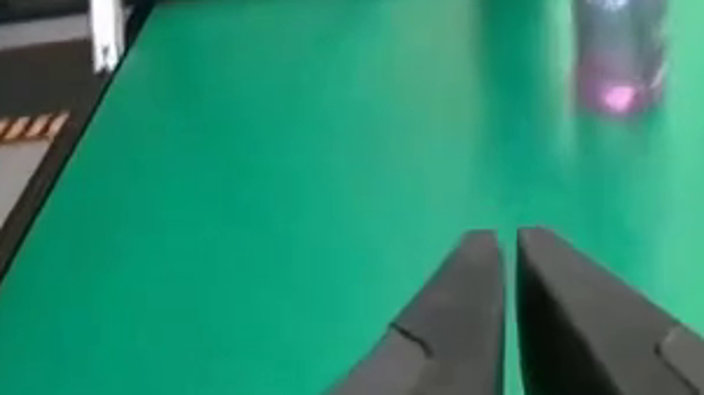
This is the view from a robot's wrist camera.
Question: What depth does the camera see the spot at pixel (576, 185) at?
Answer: 18.6 inches

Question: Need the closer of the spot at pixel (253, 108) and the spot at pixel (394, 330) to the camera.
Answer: The spot at pixel (394, 330)

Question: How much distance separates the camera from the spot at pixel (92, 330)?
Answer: 18.9 inches

